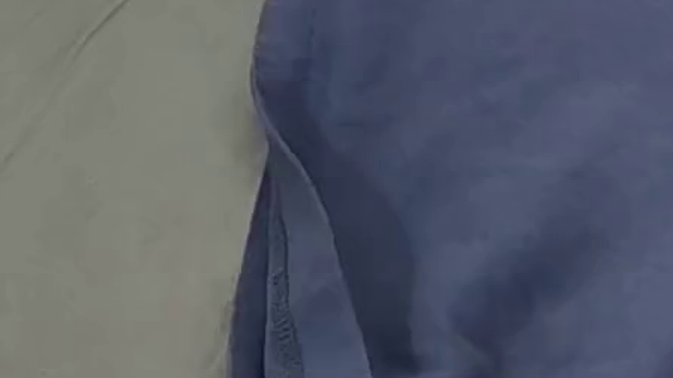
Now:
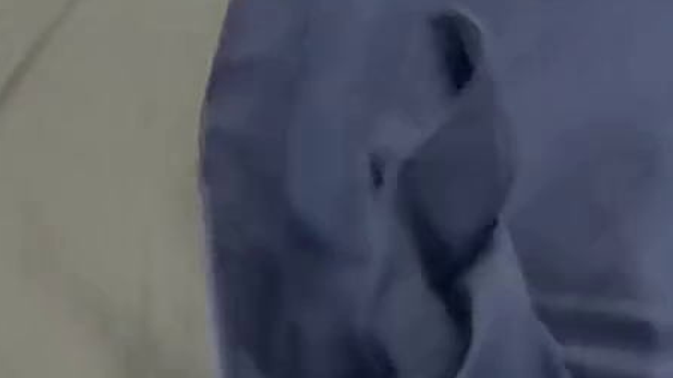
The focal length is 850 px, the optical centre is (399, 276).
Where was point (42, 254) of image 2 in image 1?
[167, 66]
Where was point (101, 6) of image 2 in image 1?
out of view
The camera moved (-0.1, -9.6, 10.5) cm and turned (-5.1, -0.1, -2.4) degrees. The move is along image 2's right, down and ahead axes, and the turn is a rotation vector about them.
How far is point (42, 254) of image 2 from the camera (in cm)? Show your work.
Same point in image 1: (167, 66)
Lens distortion: too large to triangulate
Estimated depth ≈ 16.8 cm
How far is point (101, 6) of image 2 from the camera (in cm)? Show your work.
Same point in image 1: out of view, so can't triangulate
Estimated depth ≈ 21.2 cm
